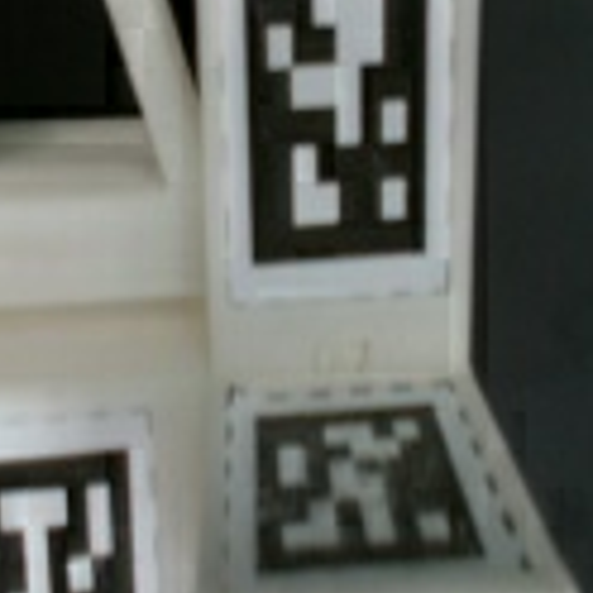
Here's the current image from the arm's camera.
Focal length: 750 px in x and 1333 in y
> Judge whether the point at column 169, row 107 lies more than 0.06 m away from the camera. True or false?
true
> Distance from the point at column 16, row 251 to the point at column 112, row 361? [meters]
0.015 m
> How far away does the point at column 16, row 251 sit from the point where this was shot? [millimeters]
95 mm
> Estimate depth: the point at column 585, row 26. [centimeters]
18.4 cm
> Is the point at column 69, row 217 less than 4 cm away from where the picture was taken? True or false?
false
